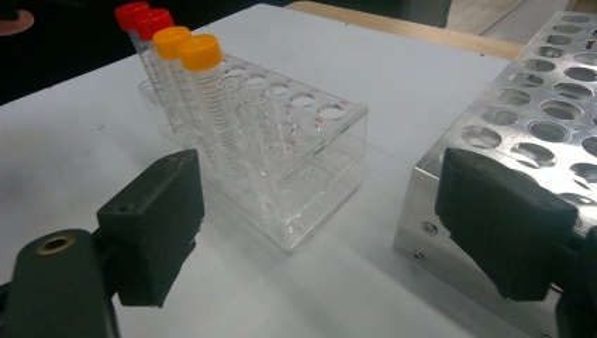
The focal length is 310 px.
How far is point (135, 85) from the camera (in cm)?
38.7
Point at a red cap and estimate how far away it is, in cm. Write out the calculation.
Position in the image: (154, 20)
Edges: (137, 30), (169, 16)
Size in pixels = sqrt((169 - 137)**2 + (30 - 16)**2) = 35 px
True size ~ 2.0 cm
Depth = focal length * true size / size in pixels = 310 * 2.0 / 35 = 17.7 cm
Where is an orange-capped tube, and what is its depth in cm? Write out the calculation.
Position in the image: (200, 49)
Edges: (182, 59), (218, 47)
Size in pixels = sqrt((218 - 182)**2 + (59 - 47)**2) = 38 px
True size ~ 1.9 cm
Depth = focal length * true size / size in pixels = 310 * 1.9 / 38 = 15.5 cm
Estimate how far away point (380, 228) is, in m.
0.21
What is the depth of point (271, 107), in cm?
19.8
